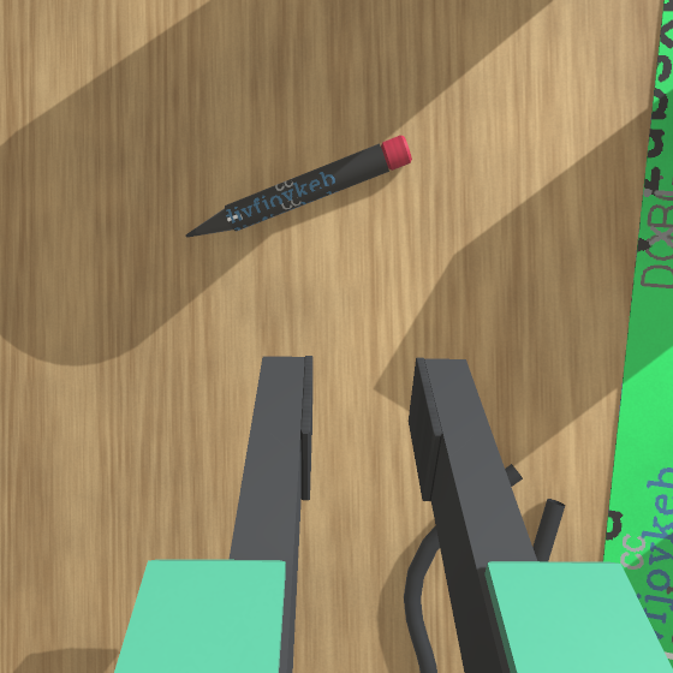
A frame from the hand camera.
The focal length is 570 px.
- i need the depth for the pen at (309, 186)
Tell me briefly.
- The range from the camera to the pen at (309, 186) is 199 mm.
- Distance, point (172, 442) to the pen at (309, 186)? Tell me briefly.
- Going straight from point (172, 442) to the pen at (309, 186) covers 108 mm.
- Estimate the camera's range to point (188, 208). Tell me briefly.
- Relative to the camera, point (188, 208) sits at a depth of 218 mm.
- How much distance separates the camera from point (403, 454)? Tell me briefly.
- The z-distance from the camera to point (403, 454) is 202 mm.
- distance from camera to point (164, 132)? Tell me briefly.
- The z-distance from the camera to point (164, 132) is 220 mm.
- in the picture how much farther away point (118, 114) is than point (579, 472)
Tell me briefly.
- With point (579, 472) set to zero depth, point (118, 114) sits at 33 mm.
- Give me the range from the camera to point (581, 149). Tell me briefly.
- The distance from the camera to point (581, 149) is 192 mm.
